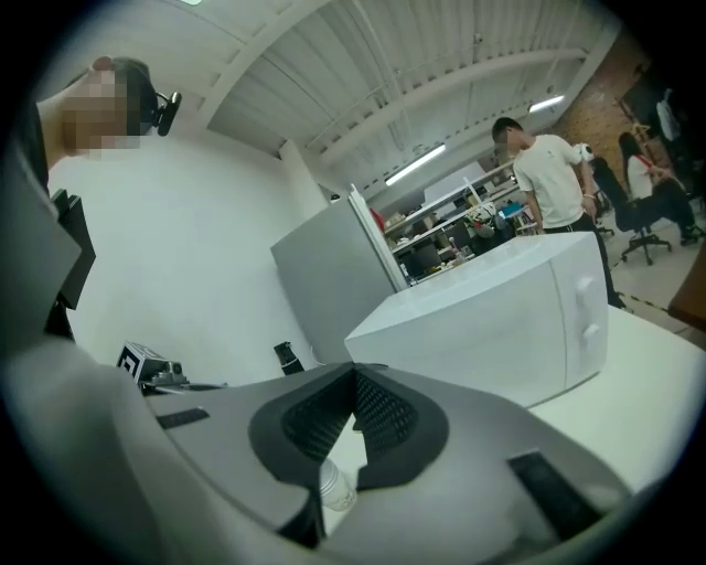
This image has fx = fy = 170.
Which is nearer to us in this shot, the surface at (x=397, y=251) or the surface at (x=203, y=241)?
the surface at (x=203, y=241)

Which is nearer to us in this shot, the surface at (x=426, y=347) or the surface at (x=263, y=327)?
the surface at (x=426, y=347)

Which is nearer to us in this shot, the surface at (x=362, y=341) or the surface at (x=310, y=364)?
the surface at (x=362, y=341)

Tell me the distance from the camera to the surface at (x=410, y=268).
3043 millimeters

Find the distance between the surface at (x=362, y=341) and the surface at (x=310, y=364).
735 millimeters

